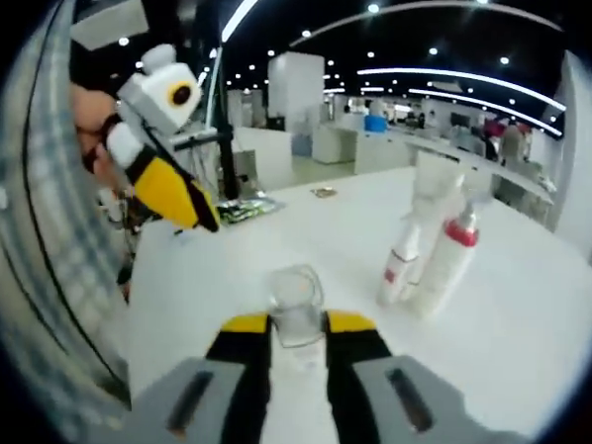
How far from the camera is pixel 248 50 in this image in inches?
131.15

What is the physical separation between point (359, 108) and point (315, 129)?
2046mm

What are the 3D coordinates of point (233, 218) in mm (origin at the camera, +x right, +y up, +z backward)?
(-135, 8, -433)

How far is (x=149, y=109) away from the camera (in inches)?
5.01

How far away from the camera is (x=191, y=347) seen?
17.9 cm

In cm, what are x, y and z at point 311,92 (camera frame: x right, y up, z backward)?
(33.3, 287.0, -393.3)

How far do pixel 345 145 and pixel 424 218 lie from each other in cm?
362.7

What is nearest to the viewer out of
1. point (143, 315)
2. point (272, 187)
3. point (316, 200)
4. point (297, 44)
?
point (143, 315)

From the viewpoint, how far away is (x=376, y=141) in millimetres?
2459

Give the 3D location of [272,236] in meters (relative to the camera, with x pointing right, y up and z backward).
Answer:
(-0.043, -0.027, -0.379)

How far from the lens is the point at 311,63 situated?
363.2 centimetres

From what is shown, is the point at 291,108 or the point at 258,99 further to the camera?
the point at 258,99

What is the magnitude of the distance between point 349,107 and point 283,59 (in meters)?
2.09

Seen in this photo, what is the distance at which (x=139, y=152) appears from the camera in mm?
96

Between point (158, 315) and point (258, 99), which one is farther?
point (258, 99)

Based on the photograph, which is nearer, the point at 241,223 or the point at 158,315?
the point at 158,315

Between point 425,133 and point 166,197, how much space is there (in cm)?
506.3

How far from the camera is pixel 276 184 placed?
6.951ft

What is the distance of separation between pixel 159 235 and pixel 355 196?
49.7 cm

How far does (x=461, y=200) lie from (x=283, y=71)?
15.376 feet

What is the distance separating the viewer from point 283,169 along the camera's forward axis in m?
2.08

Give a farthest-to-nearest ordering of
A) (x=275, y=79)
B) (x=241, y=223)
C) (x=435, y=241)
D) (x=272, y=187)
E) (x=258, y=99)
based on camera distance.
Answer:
(x=258, y=99) > (x=275, y=79) > (x=272, y=187) > (x=241, y=223) > (x=435, y=241)

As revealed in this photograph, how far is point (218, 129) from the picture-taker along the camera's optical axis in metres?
0.65
